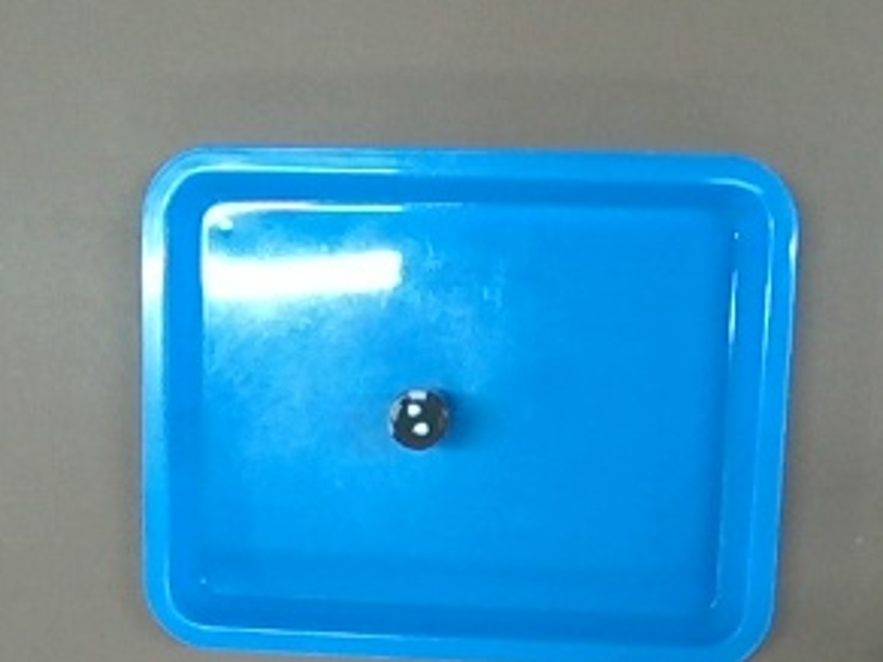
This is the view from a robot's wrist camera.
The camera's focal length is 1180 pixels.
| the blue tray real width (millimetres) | 333 |
